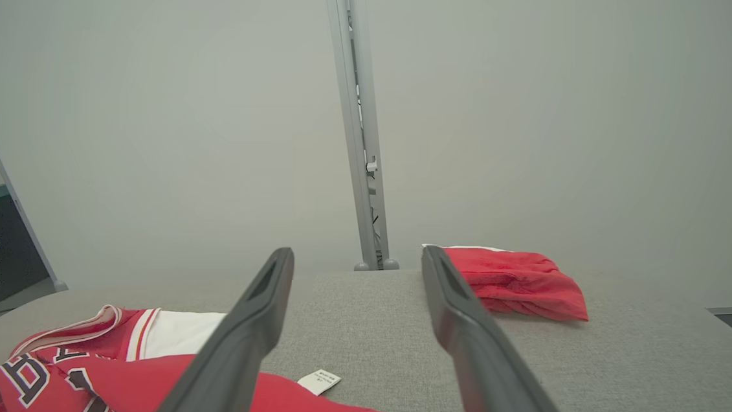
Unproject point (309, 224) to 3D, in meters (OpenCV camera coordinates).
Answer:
(-0.143, 0.046, 0.782)

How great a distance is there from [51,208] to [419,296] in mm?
1058

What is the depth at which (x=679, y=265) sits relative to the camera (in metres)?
0.725

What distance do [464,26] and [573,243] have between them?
1.735 feet

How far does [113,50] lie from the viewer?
70.3cm

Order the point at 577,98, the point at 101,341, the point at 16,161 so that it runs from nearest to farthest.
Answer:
the point at 101,341, the point at 577,98, the point at 16,161

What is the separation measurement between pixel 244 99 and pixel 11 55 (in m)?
0.611

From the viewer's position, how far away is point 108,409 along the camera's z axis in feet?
0.735

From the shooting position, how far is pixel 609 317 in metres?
0.333

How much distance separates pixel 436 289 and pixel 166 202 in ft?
2.931

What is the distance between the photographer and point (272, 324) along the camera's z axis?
80mm

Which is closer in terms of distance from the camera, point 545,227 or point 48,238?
point 545,227

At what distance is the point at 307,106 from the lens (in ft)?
2.310

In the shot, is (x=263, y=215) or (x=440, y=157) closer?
(x=440, y=157)

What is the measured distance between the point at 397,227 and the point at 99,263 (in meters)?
0.875

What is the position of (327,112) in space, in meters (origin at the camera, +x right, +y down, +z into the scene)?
(-0.085, -0.202, 0.705)

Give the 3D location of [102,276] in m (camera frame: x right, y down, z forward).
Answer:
(-0.790, 0.211, 0.895)

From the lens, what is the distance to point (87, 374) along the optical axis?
23.1cm

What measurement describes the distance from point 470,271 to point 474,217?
1.426 feet

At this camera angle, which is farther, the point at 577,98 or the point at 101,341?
the point at 577,98

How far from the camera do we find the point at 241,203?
78.2cm

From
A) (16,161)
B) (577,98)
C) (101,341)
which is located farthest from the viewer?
(16,161)

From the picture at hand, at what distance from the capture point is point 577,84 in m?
0.645
